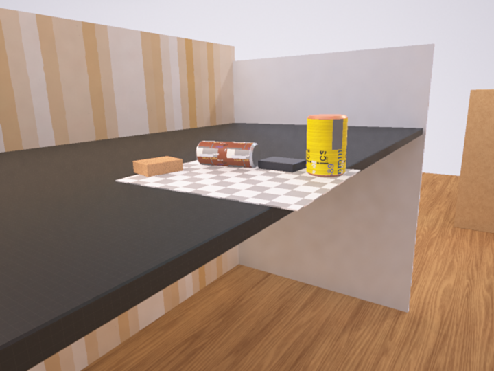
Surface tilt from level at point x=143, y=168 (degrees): 89 degrees
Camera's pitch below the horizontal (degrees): 14 degrees
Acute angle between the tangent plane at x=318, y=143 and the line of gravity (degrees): 0 degrees
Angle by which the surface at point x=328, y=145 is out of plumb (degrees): 0 degrees
